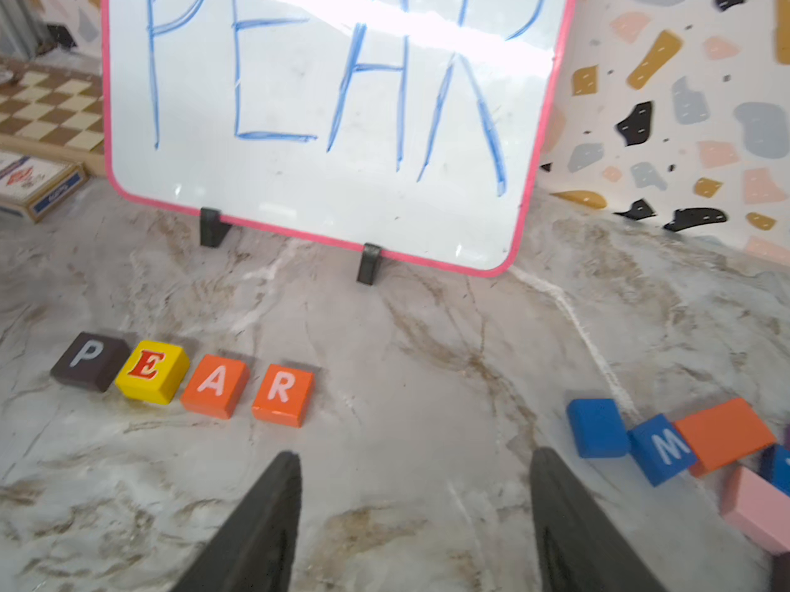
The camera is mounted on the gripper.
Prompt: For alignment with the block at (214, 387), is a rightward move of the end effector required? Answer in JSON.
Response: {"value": false}

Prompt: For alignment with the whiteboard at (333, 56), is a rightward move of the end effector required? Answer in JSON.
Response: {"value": false}

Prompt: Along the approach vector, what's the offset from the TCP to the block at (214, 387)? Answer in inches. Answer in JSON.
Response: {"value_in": 5.2}

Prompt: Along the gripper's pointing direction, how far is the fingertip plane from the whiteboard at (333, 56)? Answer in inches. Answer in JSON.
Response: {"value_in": 10.7}

